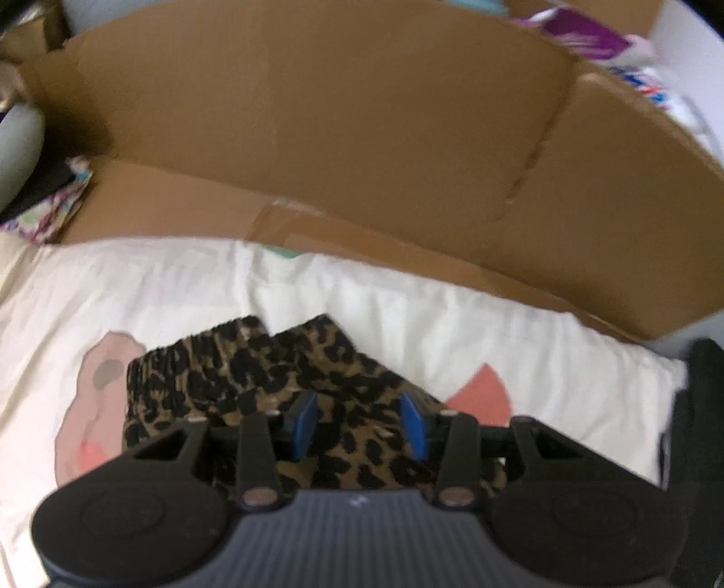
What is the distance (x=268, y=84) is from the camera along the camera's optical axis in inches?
9.54

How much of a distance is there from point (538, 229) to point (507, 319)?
0.273 ft

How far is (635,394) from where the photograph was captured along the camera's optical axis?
0.235 meters

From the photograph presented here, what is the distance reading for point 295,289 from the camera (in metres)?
0.265

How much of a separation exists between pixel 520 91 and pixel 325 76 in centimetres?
14.9

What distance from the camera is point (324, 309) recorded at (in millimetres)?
261

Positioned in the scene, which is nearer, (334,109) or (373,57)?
(373,57)

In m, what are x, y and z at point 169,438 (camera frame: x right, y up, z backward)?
(-0.049, -0.032, -0.072)

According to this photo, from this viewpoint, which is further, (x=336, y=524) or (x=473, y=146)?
(x=473, y=146)

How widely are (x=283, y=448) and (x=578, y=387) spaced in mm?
261

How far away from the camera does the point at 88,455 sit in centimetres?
18.5

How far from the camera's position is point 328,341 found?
8.91 inches

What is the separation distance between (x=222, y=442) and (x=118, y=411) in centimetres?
20.3

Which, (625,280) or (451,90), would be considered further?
(625,280)

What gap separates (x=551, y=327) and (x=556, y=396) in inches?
2.47

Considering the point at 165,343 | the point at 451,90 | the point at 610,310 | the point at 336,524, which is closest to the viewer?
the point at 336,524

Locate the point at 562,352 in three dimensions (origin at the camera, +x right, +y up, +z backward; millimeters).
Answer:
(176, -35, -255)

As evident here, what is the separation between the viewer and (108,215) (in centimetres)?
32.0

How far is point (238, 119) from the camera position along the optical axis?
0.949 ft

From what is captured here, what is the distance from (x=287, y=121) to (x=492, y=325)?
0.261m

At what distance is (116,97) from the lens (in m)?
0.300

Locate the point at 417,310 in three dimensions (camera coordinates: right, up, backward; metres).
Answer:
(0.045, 0.001, -0.270)

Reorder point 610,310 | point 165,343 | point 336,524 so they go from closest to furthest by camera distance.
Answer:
1. point 336,524
2. point 165,343
3. point 610,310
